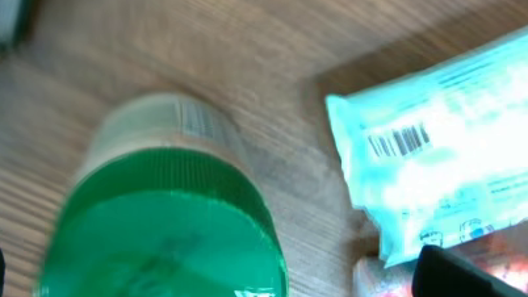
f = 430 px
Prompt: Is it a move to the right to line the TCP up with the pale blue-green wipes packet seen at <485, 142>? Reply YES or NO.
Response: YES

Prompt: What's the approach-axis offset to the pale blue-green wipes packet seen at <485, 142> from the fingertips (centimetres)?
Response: About 7.4 cm.

